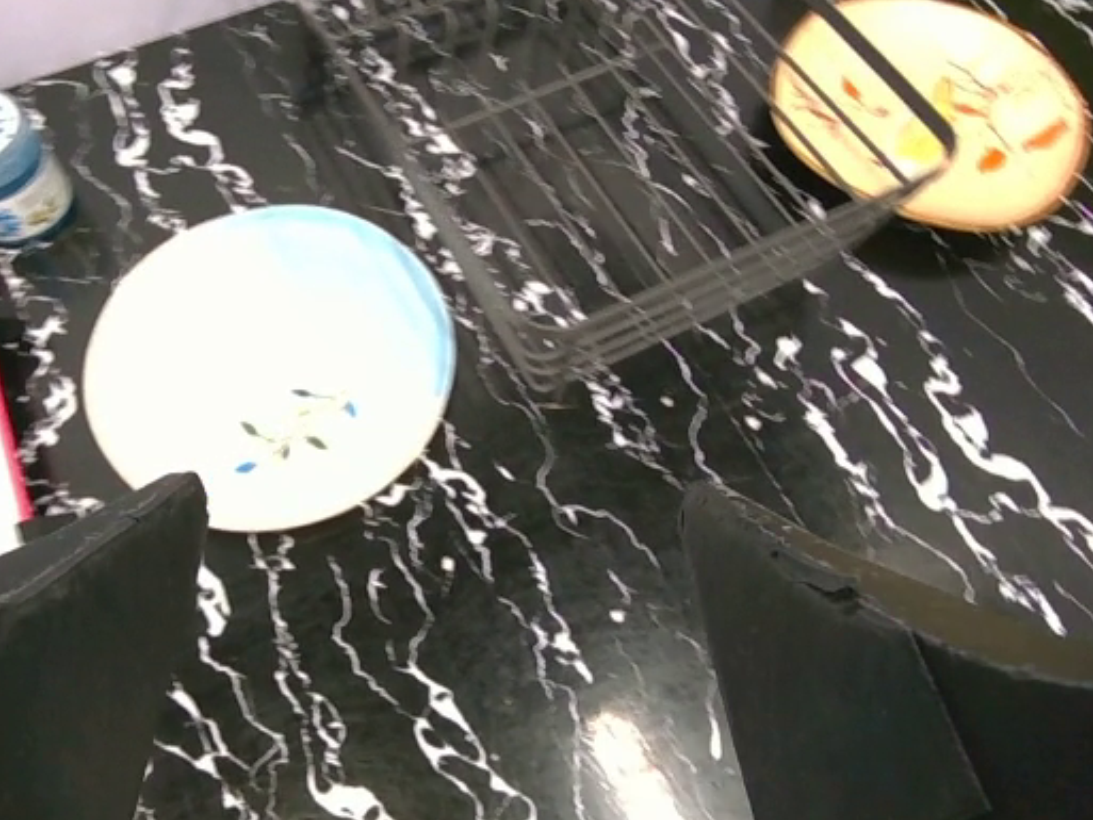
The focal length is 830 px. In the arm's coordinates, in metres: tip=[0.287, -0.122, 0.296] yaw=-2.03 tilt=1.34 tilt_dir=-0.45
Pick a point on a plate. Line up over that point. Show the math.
Plate: at (273, 352)
Going straight down, the gripper lands at: (457, 707)
Offset right in the image ≈ -0.108 m
Offset up in the image ≈ 0.191 m
Image right, in the arm's axes = (cos(yaw), sin(yaw)) = (cos(-2.03), sin(-2.03)) = (-0.443, -0.896)
Image up, in the arm's axes = (-sin(yaw), cos(yaw)) = (0.896, -0.443)
Move = offset right · image right + offset up · image up = -0.108 · (-0.443, -0.896) + 0.191 · (0.896, -0.443) = (0.219, 0.012) m
Goal = tip + move = (0.287, -0.122) + (0.219, 0.012) = (0.506, -0.110) m
Distance to move = √(0.219² + 0.012²) = 0.219 m
Already lined up (within 0.02 m)? 0.219 ≥ 0.02, so no
